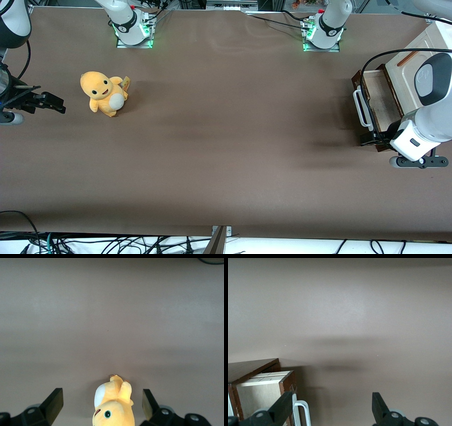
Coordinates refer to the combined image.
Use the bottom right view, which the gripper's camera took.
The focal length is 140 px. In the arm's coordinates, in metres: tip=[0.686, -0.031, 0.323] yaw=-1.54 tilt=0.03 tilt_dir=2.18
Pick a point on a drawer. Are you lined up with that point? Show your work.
Drawer: at (259, 396)
Going straight down, the gripper lands at: (339, 342)
Gap right in the picture: about -0.227 m
Gap up in the picture: about -0.135 m
Picture right, in the arm's axes = (cos(yaw), sin(yaw)) = (cos(-1.54), sin(-1.54)) = (0.031, -1.000)
Picture up, in the arm's axes = (-sin(yaw), cos(yaw)) = (1.000, 0.031)
Move = gap right * picture right + gap up * picture up = -0.227 * (0.031, -1.000) + (-0.135) * (1.000, 0.031) = (-0.142, 0.223) m
Goal = tip + move = (0.686, -0.031) + (-0.142, 0.223) = (0.544, 0.192) m
Distance to move = sqrt((-0.142)^2 + 0.223^2) = 0.264 m
Lined up (within 0.02 m)? 0.264 >= 0.02, so no
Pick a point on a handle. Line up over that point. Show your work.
Handle: at (305, 412)
Going straight down, the gripper lands at: (339, 342)
Gap right in the picture: about -0.085 m
Gap up in the picture: about -0.159 m
Picture right, in the arm's axes = (cos(yaw), sin(yaw)) = (cos(-1.54), sin(-1.54)) = (0.031, -1.000)
Picture up, in the arm's axes = (-sin(yaw), cos(yaw)) = (1.000, 0.031)
Move = gap right * picture right + gap up * picture up = -0.085 * (0.031, -1.000) + (-0.159) * (1.000, 0.031) = (-0.162, 0.080) m
Goal = tip + move = (0.686, -0.031) + (-0.162, 0.080) = (0.524, 0.049) m
Distance to move = sqrt((-0.162)^2 + 0.080^2) = 0.181 m
Lined up already (within 0.02 m)? 0.181 >= 0.02, so no
